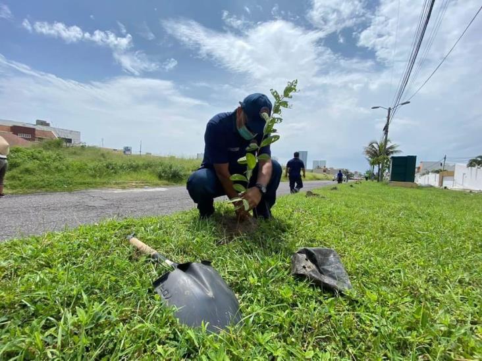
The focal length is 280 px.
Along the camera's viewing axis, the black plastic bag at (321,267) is 1234 mm out.
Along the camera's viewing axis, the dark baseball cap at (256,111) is 1534 mm out.
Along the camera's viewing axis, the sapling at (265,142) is 1408 mm out.
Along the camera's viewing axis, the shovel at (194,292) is 996 mm out.
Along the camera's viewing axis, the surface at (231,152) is 1804 mm out.
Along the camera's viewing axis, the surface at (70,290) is 975 mm out.
